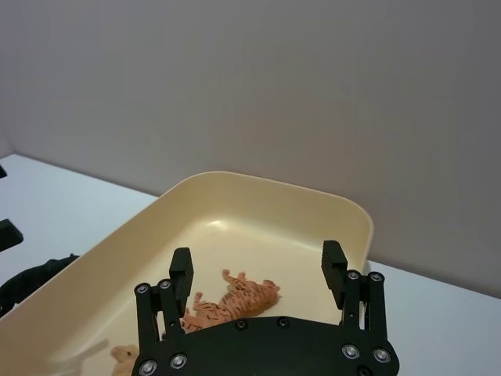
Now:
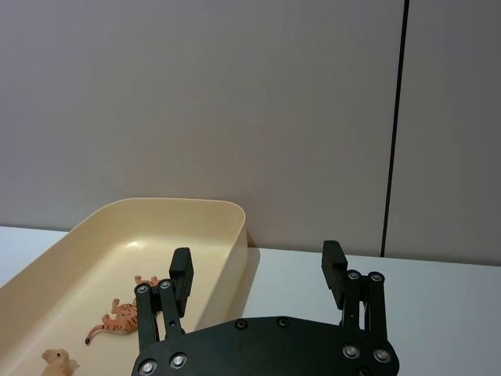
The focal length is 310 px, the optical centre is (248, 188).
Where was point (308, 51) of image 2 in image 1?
out of view
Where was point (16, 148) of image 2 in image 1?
[102, 94]
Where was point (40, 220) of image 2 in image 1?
[116, 176]
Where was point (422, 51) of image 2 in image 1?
out of view
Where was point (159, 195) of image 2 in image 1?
[255, 173]
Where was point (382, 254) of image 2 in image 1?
out of view
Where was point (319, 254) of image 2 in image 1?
[453, 285]
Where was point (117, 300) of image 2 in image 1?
[197, 294]
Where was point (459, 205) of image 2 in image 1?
out of view
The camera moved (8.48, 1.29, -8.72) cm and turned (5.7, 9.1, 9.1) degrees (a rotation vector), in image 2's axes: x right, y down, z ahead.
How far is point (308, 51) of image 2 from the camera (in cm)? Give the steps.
In image 1: out of view, so can't triangulate
Depth by eye ≈ 32.5 cm
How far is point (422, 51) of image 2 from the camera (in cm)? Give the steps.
In image 1: out of view, so can't triangulate
Depth by eye ≈ 30.3 cm
